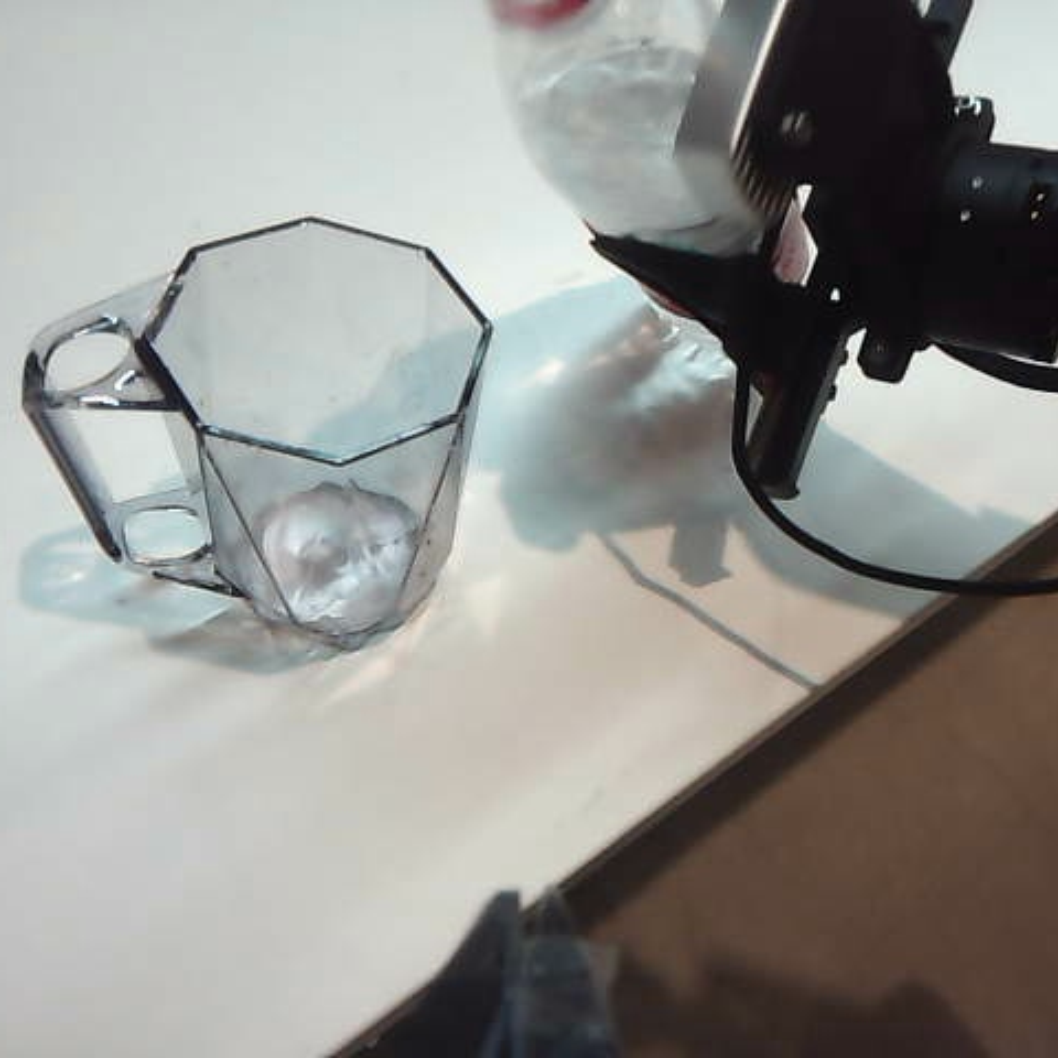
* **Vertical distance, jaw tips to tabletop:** 18.5 cm
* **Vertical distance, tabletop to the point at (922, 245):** 12.3 cm
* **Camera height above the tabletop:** 28.5 cm
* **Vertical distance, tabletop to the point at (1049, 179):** 14.7 cm
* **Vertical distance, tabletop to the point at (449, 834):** 0.0 cm
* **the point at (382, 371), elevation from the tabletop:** 6.2 cm
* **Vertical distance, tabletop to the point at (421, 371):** 6.9 cm
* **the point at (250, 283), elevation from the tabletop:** 9.4 cm
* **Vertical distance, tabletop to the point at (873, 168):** 14.4 cm
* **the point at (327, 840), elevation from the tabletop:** 0.0 cm
